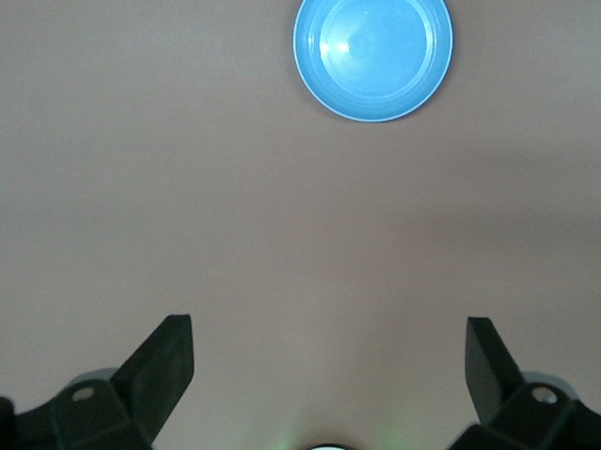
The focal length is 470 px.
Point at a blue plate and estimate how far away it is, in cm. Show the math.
Position in the image: (374, 30)
Opposite edges: (293, 40), (451, 40)
Size in the image = 451 - 293 = 158 px
Physical size: about 19.9 cm
Distance = focal length * physical size / size in the image = 470 * 19.9 / 158 = 59.2 cm
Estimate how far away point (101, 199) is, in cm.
65.2
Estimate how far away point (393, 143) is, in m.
0.624
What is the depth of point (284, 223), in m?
0.647
